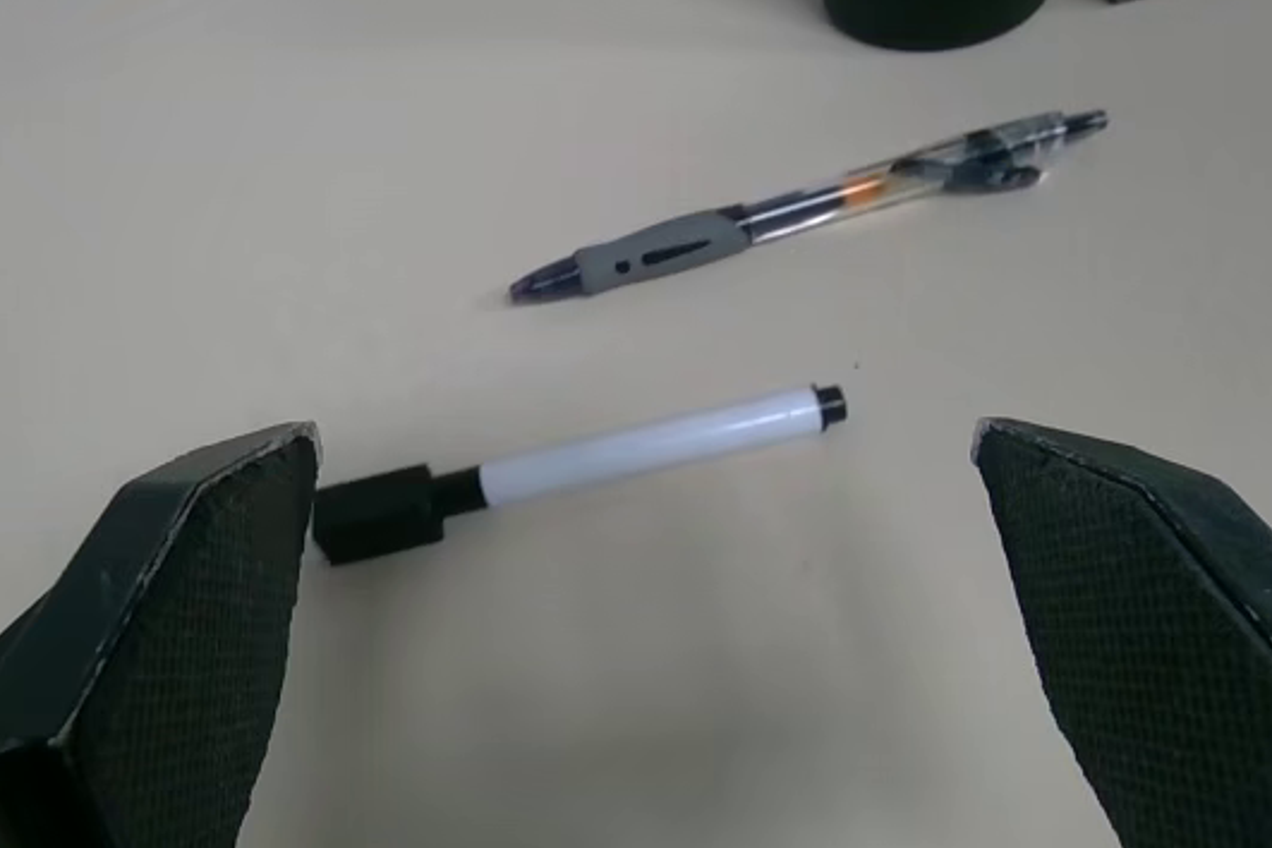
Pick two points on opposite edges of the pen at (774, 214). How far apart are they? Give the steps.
Physical size: about 13.1 cm
Edge pixels: (521, 278), (1090, 136)
Size in pixels = sqrt((1090 - 521)^2 + (278 - 136)^2) = 586 px
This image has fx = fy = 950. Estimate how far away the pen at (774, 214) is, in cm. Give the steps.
Depth = focal length * physical size / size in pixels = 950 * 13.1 / 586 = 21.2 cm
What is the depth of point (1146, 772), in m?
0.07
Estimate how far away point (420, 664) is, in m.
0.16
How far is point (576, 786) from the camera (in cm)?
13.4
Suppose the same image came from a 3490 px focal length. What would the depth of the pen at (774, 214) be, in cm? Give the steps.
Depth = focal length * physical size / size in pixels = 3490 * 13.1 / 586 = 78.0 cm
